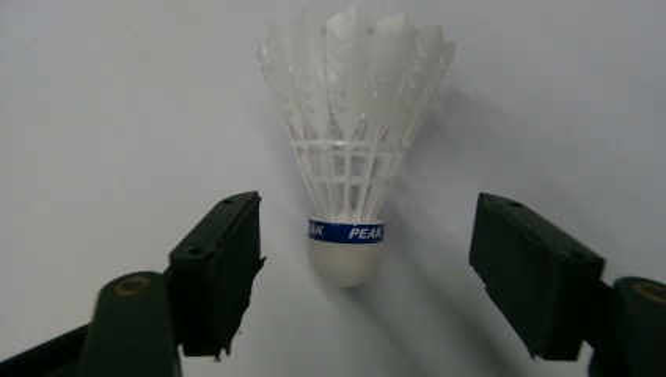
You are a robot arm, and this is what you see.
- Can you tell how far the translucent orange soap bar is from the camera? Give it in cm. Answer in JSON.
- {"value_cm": null}
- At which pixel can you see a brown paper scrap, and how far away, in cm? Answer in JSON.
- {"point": null, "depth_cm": null}
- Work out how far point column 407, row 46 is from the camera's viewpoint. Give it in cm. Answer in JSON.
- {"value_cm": 9}
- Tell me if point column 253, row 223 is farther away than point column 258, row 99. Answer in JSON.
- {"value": false}
